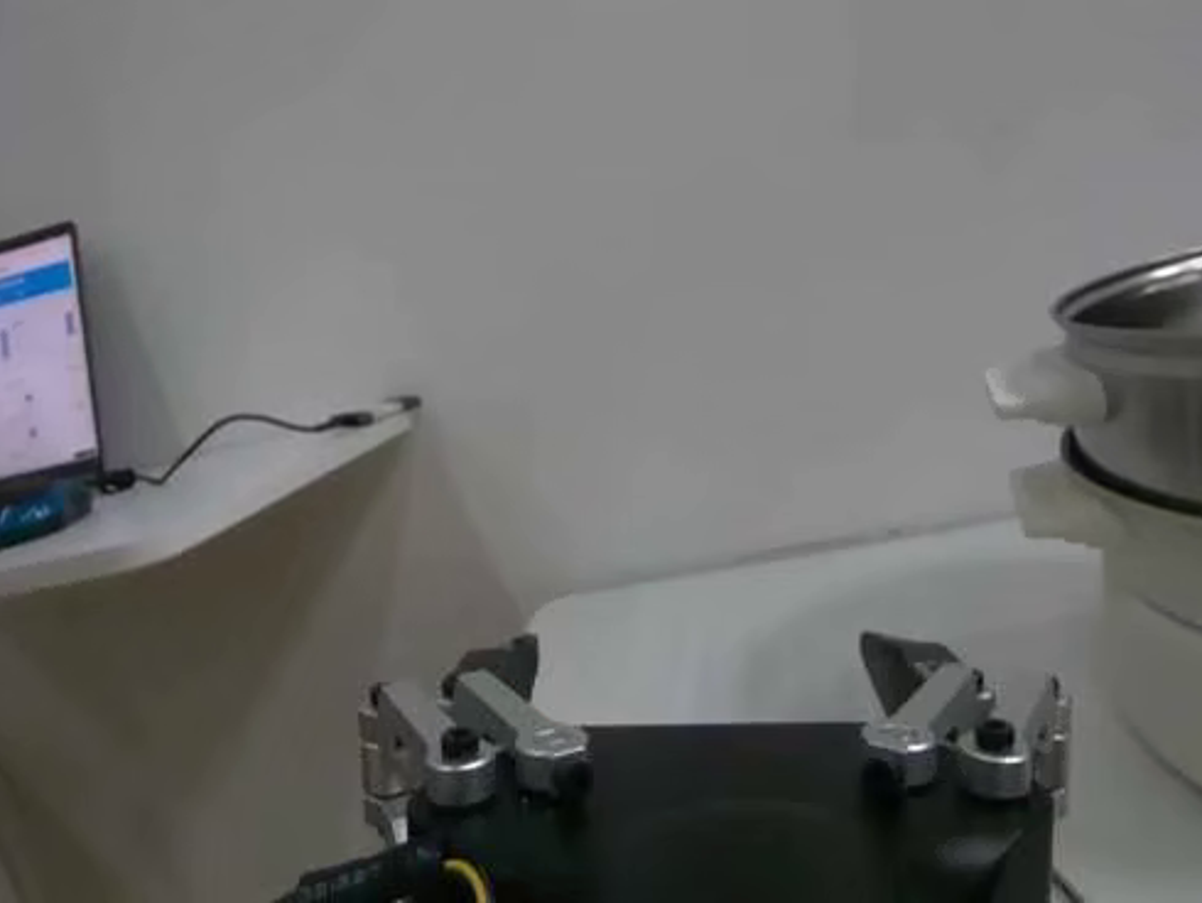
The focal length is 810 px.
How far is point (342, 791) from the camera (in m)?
0.94
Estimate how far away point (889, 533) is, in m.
0.76
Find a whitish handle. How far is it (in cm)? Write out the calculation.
Pixel: (1041, 391)
Edges: (987, 386), (1102, 386)
Span in the image = 1102 - 987 = 115 px
Actual span ≈ 5.1 cm
Distance from the camera = focal length × actual span / span in the image = 810 × 5.1 / 115 = 35.9 cm
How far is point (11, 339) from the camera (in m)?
0.78
